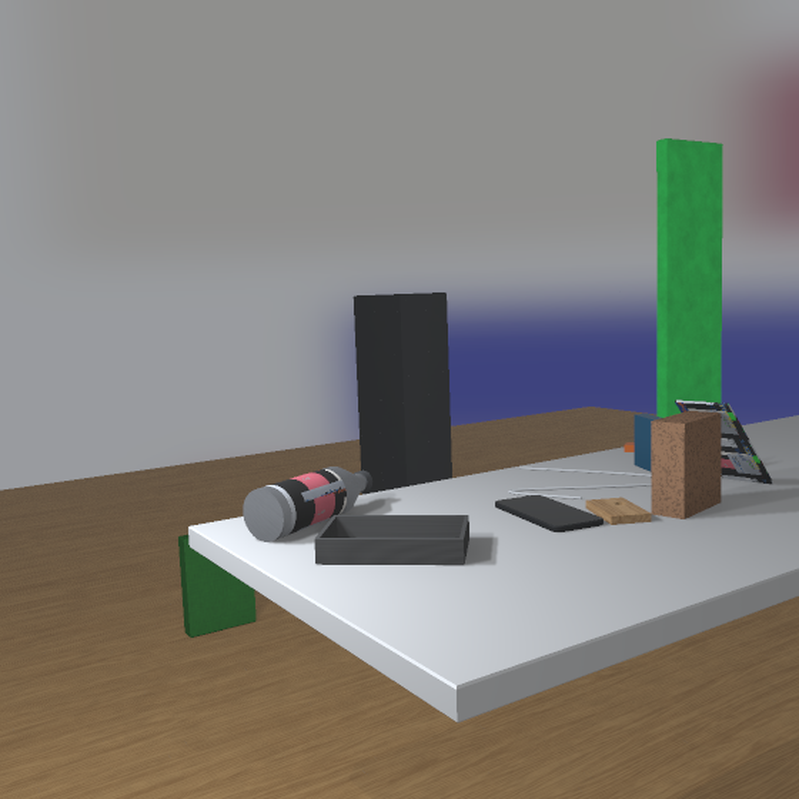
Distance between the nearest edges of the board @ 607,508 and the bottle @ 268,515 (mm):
296
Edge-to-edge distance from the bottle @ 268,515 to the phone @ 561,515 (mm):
175
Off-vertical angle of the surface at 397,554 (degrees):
0
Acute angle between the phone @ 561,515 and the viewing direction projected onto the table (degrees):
23
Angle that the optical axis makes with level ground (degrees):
7
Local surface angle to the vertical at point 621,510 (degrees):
89
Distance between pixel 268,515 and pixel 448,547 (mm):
240
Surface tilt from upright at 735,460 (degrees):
49
